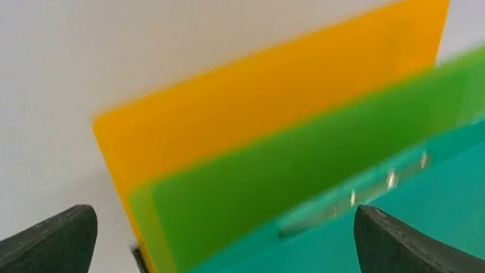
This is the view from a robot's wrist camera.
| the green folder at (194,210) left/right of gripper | Left. |
